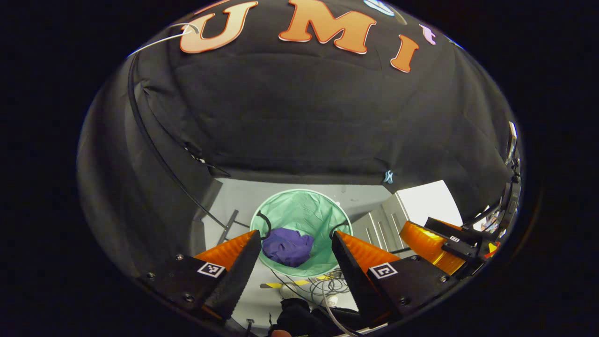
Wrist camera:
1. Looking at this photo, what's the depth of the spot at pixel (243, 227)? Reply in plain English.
The spot at pixel (243, 227) appears at a camera distance of 80.1 cm.
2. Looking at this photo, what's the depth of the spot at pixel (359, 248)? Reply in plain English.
The spot at pixel (359, 248) appears at a camera distance of 10.6 cm.
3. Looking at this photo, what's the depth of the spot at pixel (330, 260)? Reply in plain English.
The spot at pixel (330, 260) appears at a camera distance of 44.0 cm.
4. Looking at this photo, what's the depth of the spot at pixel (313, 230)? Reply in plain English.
The spot at pixel (313, 230) appears at a camera distance of 72.7 cm.
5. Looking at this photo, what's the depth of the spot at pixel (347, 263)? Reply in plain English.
The spot at pixel (347, 263) appears at a camera distance of 9.2 cm.
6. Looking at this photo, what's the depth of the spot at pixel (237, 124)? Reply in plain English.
The spot at pixel (237, 124) appears at a camera distance of 64.9 cm.
